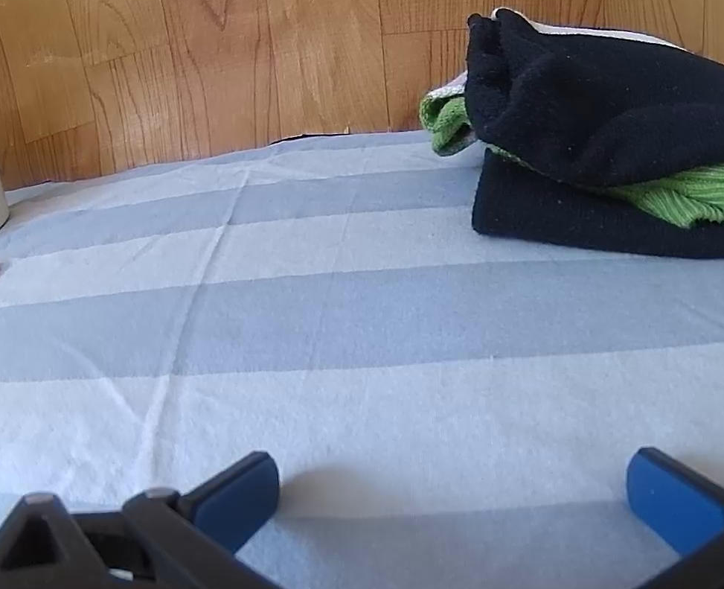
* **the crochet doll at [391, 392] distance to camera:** No crochet doll in view
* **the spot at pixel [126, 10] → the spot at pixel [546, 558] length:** 48.2 cm
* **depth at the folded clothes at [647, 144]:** 20.8 cm
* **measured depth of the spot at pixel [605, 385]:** 16.9 cm
